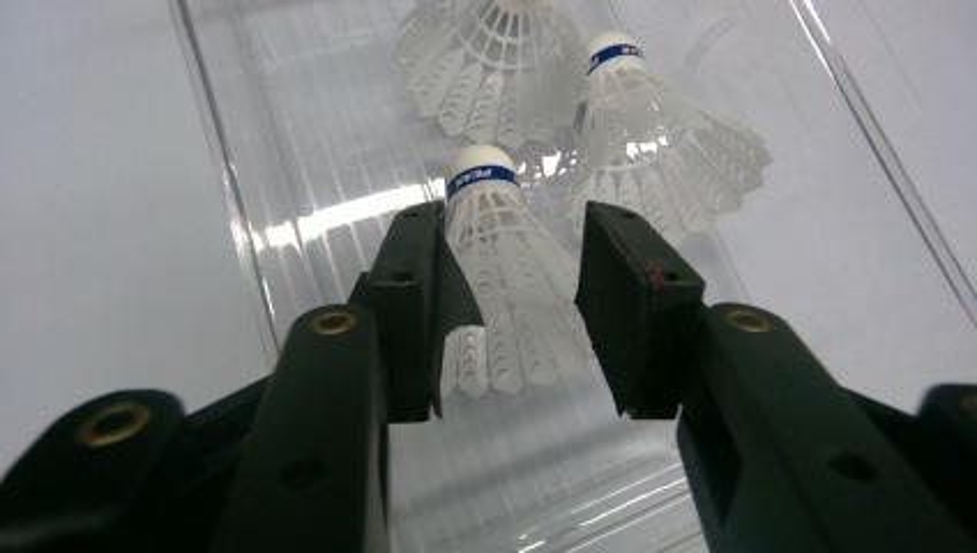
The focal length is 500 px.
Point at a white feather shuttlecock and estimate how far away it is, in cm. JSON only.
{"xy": [531, 346], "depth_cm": 16.8}
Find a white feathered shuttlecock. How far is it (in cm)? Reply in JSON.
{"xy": [489, 51], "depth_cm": 19.5}
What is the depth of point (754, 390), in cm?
6.3
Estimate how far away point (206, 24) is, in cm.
19.2
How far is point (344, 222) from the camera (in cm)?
18.1
